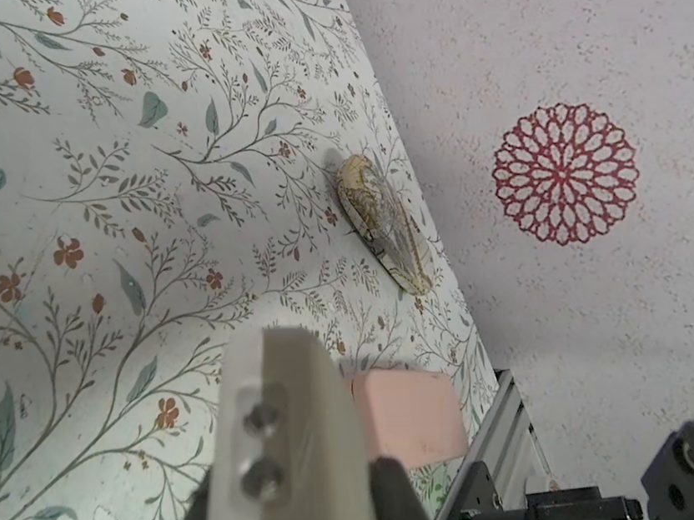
Range to the spot at pixel <292, 168>?

0.490 m

What's the as-the-crow-flies distance from the spot at pixel <143, 364> to the spot at pixel <292, 168>?

0.233 m

The spot at pixel <143, 364> and the spot at pixel <642, 348>: which of them is farther from the lens?

the spot at pixel <642, 348>

how far between the spot at pixel <642, 348> and the spot at pixel <197, 250>

0.607 m

Between the spot at pixel <218, 117> and the spot at pixel <323, 377>, which is further from where the shot was taken?

the spot at pixel <218, 117>

Range to the spot at pixel <153, 100>?

0.366 m

is the spot at pixel <197, 250> further away than 0.2 m from cam
Yes or no?

yes

Please give distance of the spot at pixel <323, 377> from the spot at pixel <153, 100>.

0.332 m

